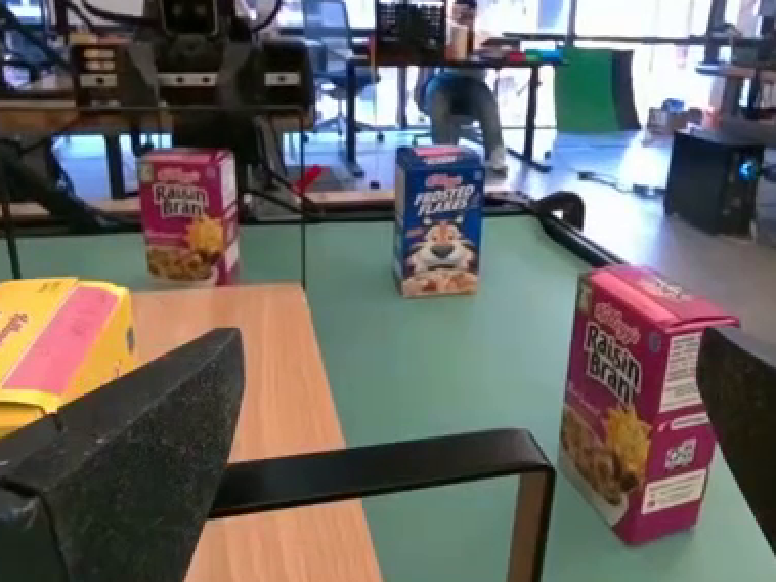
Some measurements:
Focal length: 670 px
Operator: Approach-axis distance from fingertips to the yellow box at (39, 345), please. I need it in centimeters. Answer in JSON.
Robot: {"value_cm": 4.1}
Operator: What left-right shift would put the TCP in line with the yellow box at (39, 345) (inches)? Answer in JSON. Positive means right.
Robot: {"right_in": -3.9}
